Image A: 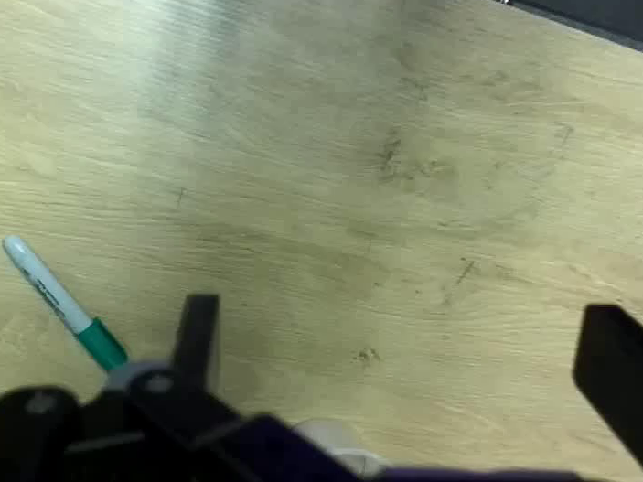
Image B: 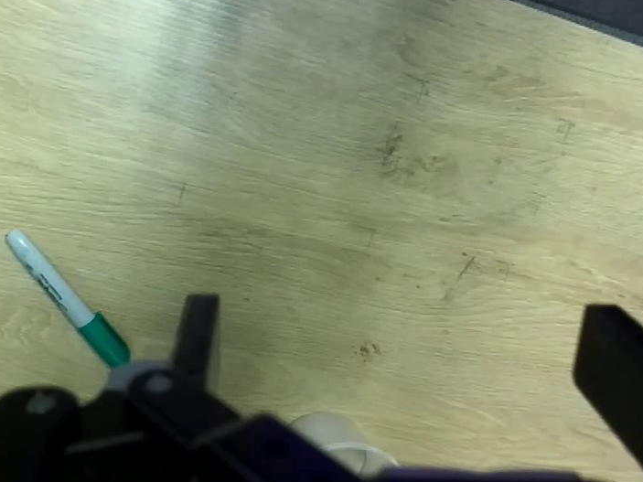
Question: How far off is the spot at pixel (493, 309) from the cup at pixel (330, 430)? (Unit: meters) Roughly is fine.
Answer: 0.17 metres

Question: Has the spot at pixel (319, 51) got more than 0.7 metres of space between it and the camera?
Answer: no

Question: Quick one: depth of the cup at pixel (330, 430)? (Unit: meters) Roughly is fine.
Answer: 0.55 metres

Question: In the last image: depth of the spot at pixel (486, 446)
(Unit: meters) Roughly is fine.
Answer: 0.62 metres

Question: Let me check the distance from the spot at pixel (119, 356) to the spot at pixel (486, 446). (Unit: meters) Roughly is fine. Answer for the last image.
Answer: 0.34 metres

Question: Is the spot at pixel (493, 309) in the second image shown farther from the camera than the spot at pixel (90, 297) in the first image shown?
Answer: yes

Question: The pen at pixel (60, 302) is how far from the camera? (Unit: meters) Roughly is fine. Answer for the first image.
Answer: 0.49 metres

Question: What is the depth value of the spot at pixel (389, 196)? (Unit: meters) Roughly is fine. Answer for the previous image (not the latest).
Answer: 0.54 metres

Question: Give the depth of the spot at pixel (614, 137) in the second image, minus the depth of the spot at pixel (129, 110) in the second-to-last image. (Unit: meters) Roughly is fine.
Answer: 0.09 metres

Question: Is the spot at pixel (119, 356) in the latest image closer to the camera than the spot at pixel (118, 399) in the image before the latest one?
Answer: no

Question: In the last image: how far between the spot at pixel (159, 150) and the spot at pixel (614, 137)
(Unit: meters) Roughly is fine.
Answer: 0.37 metres

